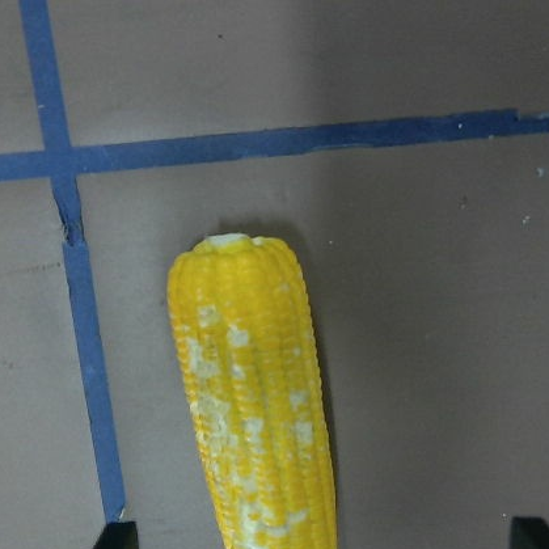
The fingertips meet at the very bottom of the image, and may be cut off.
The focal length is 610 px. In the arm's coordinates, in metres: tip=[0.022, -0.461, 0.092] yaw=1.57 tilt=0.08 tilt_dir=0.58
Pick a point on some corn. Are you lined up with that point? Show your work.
Corn: at (240, 320)
Where the gripper would land: (303, 463)
Gap right in the image: about -0.019 m
Gap up in the image: about 0.051 m
Image right, in the arm's axes = (cos(yaw), sin(yaw)) = (cos(1.57), sin(1.57)) = (0.001, 1.000)
Image up, in the arm's axes = (-sin(yaw), cos(yaw)) = (-1.000, 0.001)
Move = gap right * image right + gap up * image up = -0.019 * (0.001, 1.000) + 0.051 * (-1.000, 0.001) = (-0.051, -0.019) m
New position = tip + move = (0.022, -0.461) + (-0.051, -0.019) = (-0.029, -0.480) m
Distance to move = sqrt((-0.051)^2 + (-0.019)^2) = 0.054 m
Lined up (within 0.02 m)? 0.054 >= 0.02, so no
